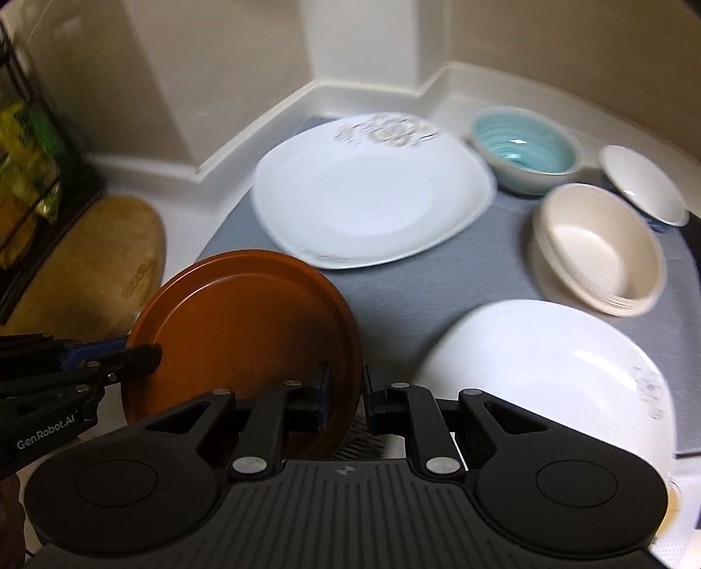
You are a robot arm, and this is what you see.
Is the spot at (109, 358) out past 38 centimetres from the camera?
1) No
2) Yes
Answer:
1)
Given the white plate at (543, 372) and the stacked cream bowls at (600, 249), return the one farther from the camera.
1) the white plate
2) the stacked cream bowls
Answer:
2)
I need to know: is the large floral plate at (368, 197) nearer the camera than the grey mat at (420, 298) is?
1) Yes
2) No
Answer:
2)
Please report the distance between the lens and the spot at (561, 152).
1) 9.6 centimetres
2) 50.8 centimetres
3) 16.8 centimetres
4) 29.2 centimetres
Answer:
4)
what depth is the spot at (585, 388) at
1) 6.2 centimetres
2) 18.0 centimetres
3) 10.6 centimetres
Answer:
2)
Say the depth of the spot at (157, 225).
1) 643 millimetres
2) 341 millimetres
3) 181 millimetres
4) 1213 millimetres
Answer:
2)
